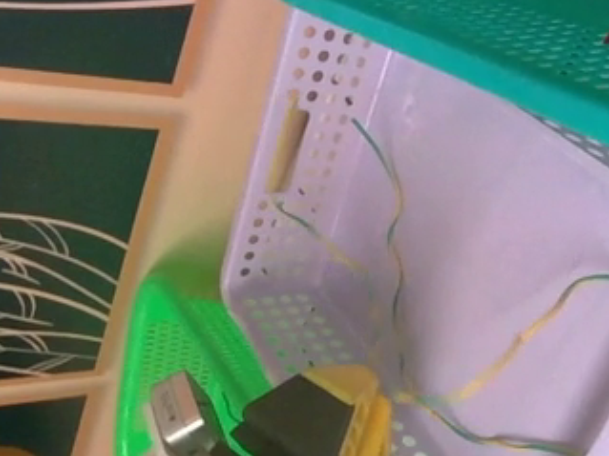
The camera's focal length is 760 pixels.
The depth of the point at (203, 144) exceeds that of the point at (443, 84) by 7 inches.
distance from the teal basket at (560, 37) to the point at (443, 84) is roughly 6 inches
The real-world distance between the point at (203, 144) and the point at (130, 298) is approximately 7 inches.
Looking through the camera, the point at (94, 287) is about 28 inches away.
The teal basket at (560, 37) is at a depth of 14 inches.
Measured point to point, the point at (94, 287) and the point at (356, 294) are 11 inches apart.
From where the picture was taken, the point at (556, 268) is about 16 inches away.
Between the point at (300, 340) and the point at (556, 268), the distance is 9 inches.
